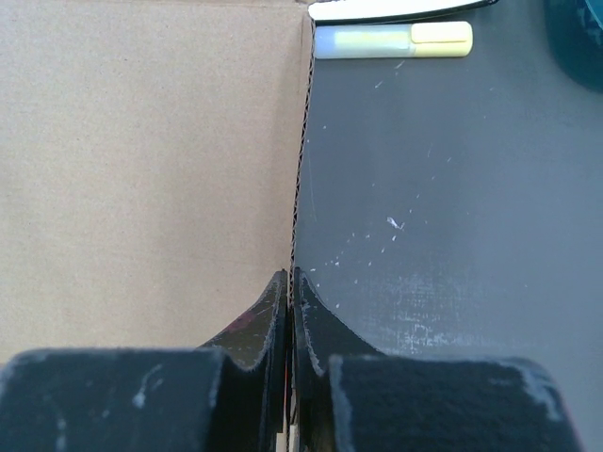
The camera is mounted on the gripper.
Q1. what is distance between point column 366, row 115 and point column 245, row 302
(Unit: cm)
A1. 16

Q2. how far point column 3, row 225 from point column 131, row 211
(Unit: cm)
A2. 9

Q3. Given 20 cm, is point column 366, row 115 nearer the camera than that?
A3. No

Q4. How far does the camera sit from point column 131, row 211 (cm)?
A4. 26

Q5. Looking at this photo, what's the depth of point column 3, row 225 (cm)?
A5. 26

Q6. How far does point column 51, row 134 sit from point column 477, row 82 (cm)?
A6. 31

Q7. What's the camera depth reading for point column 576, row 243 (cm)?
A7. 25

Q8. the depth at point column 51, row 134 (cm)?
A8. 26

